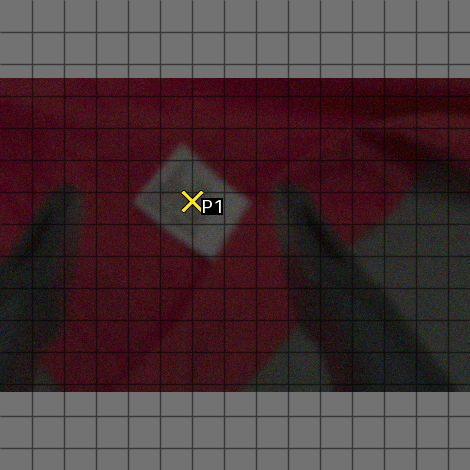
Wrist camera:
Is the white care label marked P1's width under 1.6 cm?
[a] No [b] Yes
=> a
